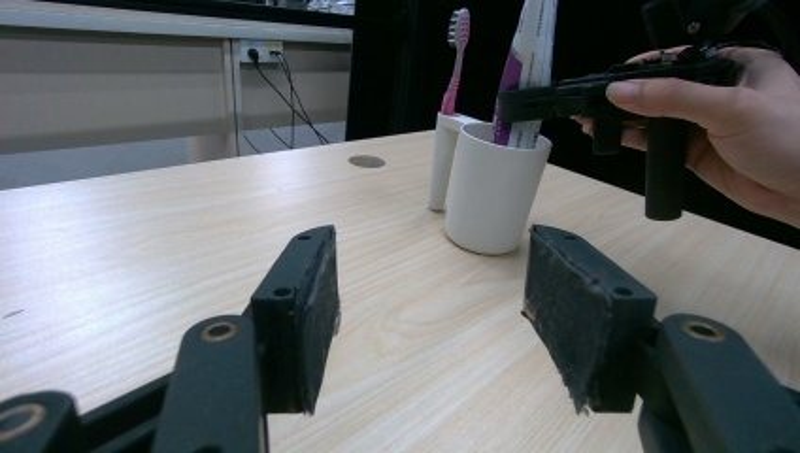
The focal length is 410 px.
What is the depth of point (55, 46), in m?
1.12
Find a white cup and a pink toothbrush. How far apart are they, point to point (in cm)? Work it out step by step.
White cup: at (495, 174), depth ~ 31.2 cm
Pink toothbrush: at (459, 19), depth ~ 34.3 cm
Offset in the image plane ~ 13.6 cm
Depth offset = 34.3 - 31.2 = 3.1 cm
Straight-line distance = sqrt(offset in the image plane**2 + depth offset**2) = sqrt(13.6**2 + 3.1**2) = 13.9 cm
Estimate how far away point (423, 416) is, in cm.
20.3
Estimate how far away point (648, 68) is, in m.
0.25
